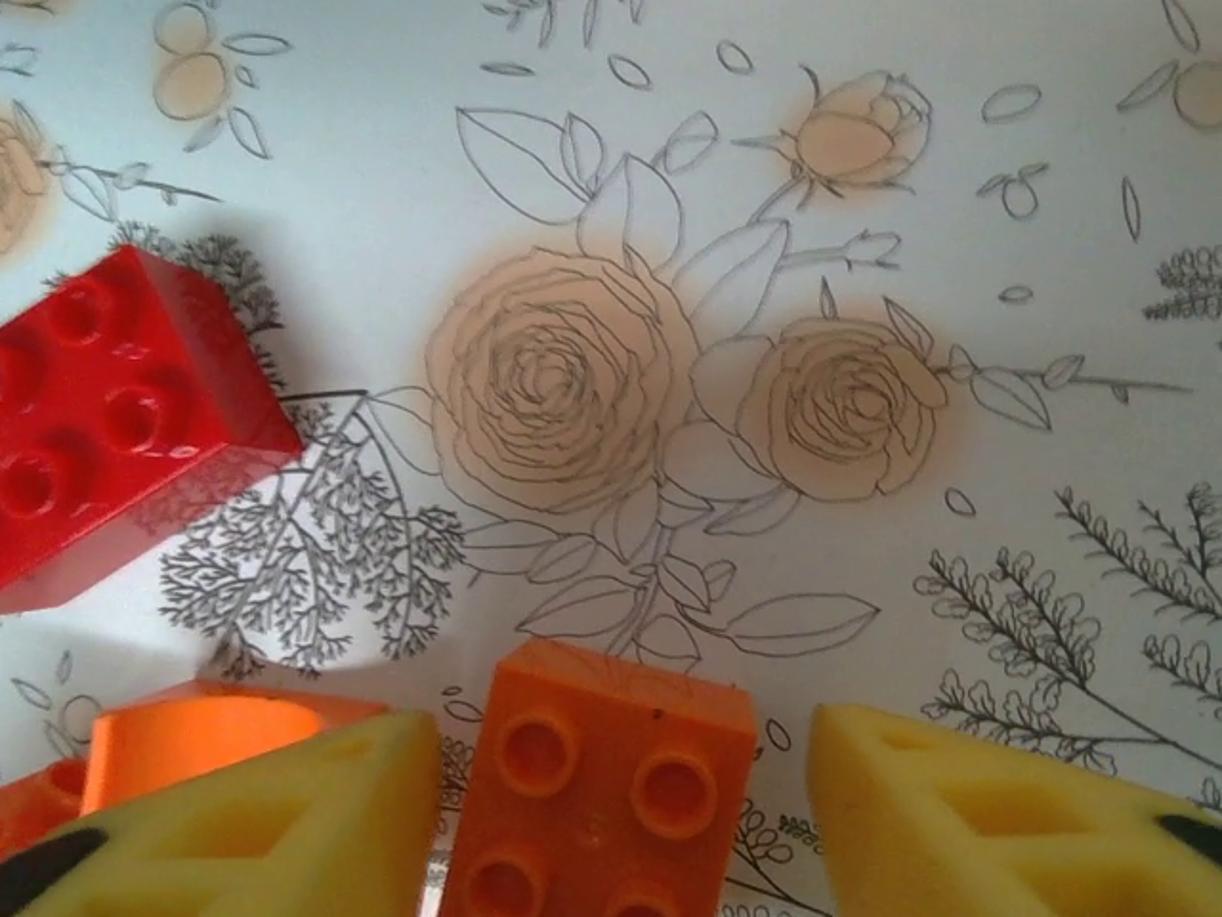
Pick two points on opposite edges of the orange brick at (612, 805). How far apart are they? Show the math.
Real span ≈ 3.1 cm
Edges: (473, 773), (733, 834)
Apparent span = sqrt((733 - 473)^2 + (834 - 773)^2) = 267 px
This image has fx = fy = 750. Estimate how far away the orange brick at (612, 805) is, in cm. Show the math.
Depth = focal length * real span / apparent span = 750 * 3.1 / 267 = 8.7 cm
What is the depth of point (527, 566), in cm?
10.8
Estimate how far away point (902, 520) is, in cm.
10.3
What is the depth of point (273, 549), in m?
0.11
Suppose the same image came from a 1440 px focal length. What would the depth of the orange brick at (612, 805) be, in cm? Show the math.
Depth = focal length * real span / apparent span = 1440 * 3.1 / 267 = 16.7 cm
